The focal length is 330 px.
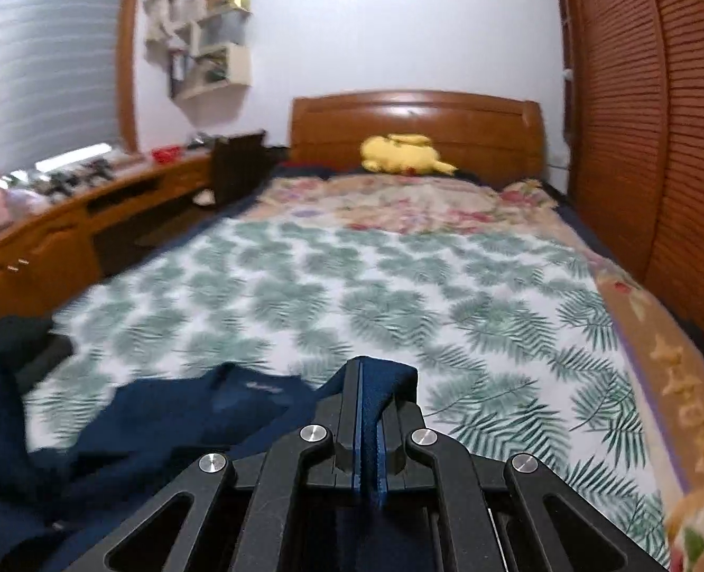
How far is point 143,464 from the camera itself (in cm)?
27.0

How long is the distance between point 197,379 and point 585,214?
4.669 feet

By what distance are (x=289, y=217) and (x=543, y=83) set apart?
1554 mm

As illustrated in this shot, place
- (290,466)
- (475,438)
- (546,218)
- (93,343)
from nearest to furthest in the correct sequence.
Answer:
(290,466), (475,438), (93,343), (546,218)

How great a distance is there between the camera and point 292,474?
0.066 m

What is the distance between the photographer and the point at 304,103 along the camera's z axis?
67.25 inches

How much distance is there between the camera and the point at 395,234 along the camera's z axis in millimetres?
937

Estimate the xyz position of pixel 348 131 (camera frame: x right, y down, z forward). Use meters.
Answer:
(-0.025, -0.854, 1.665)

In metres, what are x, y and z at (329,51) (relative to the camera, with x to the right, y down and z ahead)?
(-0.147, -1.380, 1.554)

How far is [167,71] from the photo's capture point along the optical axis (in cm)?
156.0

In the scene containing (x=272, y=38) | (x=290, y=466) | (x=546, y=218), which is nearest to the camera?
(x=290, y=466)

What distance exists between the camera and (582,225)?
937 mm

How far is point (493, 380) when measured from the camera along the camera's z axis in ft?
1.297

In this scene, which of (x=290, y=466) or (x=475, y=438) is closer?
(x=290, y=466)

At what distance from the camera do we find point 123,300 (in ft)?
2.099

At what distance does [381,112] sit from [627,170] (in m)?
1.274

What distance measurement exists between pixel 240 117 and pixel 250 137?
71.8 centimetres

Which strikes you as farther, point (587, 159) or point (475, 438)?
point (587, 159)

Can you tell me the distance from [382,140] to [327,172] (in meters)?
0.322

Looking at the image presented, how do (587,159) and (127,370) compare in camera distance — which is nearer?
(127,370)

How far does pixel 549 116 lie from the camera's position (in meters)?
1.384

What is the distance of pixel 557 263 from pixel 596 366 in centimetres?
30.2

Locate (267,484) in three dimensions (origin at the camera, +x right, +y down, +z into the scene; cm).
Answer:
(-2.0, 4.5, 6.2)
